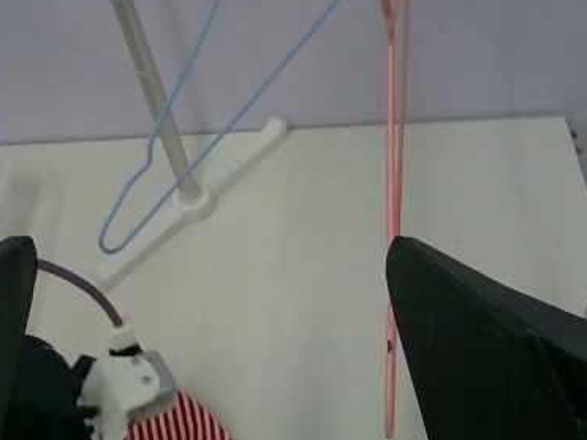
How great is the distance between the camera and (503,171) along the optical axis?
0.838m

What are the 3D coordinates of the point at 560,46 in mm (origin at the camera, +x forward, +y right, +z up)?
(798, 332, 217)

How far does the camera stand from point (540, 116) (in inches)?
35.03

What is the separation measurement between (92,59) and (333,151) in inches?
14.76

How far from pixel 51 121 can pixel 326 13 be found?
495mm

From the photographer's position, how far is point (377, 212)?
82.4 centimetres

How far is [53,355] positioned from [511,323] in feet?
1.213

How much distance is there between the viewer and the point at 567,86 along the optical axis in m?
0.848

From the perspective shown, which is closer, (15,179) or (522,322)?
(522,322)

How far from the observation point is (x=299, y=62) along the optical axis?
84.4 cm

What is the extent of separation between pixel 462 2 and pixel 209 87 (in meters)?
0.360

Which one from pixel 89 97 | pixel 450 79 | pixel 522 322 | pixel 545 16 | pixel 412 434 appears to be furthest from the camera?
pixel 89 97

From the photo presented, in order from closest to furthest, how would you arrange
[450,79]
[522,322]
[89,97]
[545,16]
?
[522,322] < [545,16] < [450,79] < [89,97]

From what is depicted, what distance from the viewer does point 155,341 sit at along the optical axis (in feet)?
2.439

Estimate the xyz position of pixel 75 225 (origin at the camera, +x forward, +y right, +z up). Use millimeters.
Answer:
(882, -320, -9)

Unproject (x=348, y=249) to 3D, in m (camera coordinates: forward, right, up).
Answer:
(0.793, 0.067, -0.035)

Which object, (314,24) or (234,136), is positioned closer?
(314,24)

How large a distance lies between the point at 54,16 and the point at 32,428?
0.620 m

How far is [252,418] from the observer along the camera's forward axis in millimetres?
672

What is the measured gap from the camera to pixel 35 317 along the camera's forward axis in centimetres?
78.9

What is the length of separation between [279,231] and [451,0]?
0.357 meters

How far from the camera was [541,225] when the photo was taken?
2.557 feet

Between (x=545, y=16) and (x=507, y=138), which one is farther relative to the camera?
(x=507, y=138)
